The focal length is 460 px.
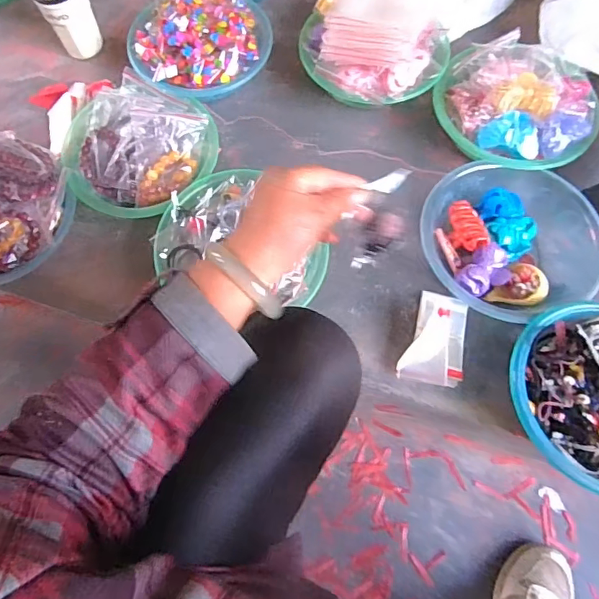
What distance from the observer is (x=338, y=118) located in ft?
2.588

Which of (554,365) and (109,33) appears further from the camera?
(109,33)

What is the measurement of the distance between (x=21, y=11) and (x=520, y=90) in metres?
0.923

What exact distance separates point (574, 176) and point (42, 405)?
2.640ft

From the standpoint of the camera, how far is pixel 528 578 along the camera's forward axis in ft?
2.432

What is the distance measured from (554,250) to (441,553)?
0.490m

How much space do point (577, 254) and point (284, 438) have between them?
532 millimetres

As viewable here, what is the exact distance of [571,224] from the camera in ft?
2.312

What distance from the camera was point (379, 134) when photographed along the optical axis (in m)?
0.785

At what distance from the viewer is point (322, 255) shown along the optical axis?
2.123 feet

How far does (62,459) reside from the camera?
292 millimetres

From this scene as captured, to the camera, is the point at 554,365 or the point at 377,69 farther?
the point at 377,69

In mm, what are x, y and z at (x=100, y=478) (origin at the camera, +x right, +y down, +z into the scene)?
(-134, 118, 307)

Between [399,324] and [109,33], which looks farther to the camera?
[109,33]

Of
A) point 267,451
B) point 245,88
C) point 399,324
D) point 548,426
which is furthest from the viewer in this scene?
point 245,88

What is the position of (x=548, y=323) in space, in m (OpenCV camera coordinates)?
(0.311, 0.027, 0.632)

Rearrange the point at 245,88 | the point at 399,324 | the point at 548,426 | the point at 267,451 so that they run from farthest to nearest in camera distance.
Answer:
the point at 245,88 > the point at 399,324 > the point at 548,426 > the point at 267,451

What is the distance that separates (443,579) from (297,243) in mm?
665

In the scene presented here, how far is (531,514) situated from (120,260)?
77.0 cm

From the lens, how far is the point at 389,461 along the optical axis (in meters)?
0.819

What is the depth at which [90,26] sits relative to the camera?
2.515 feet

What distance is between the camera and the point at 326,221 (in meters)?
0.342

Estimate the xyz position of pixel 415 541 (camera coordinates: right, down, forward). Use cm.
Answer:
(17.4, 37.0, 78.0)
